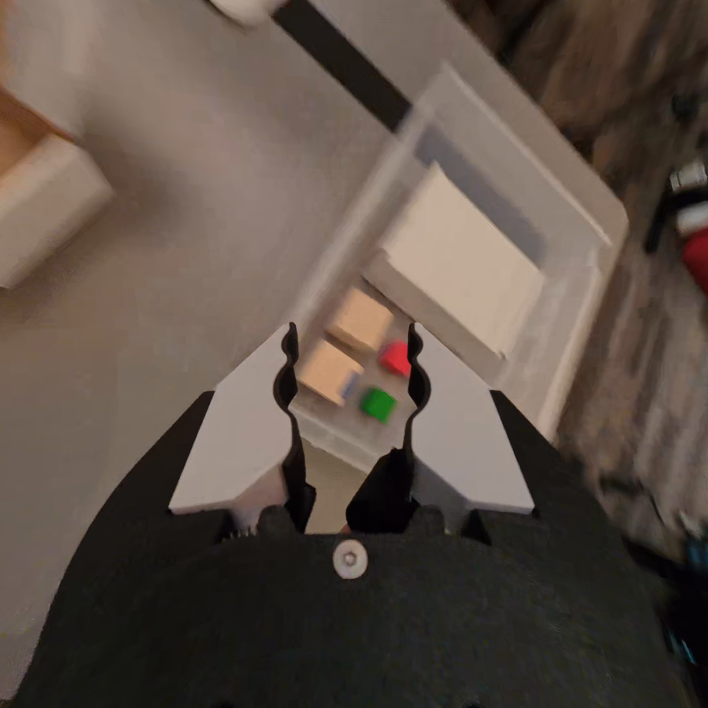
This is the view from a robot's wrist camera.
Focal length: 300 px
* **depth at the green cube located at [377, 404] (cm):** 27.6
* **the spot at pixel [332, 321] vs the spot at pixel [686, 609] nearer:** spot at pixel [332, 321]
* **distance from the red cube located at [394, 358] to the green cube located at [377, 404] (cm):** 4.7
* **the spot at pixel [188, 238] z-depth (cm):** 25.6
* **the red cube located at [394, 358] depth from viewpoint (cm):** 28.4
* **the spot at pixel [457, 442] z-depth (cm):** 7.5
* **viewer distance to the spot at pixel [319, 305] (cm):** 29.1
* **the spot at pixel [115, 63] camera distance (cm):** 24.2
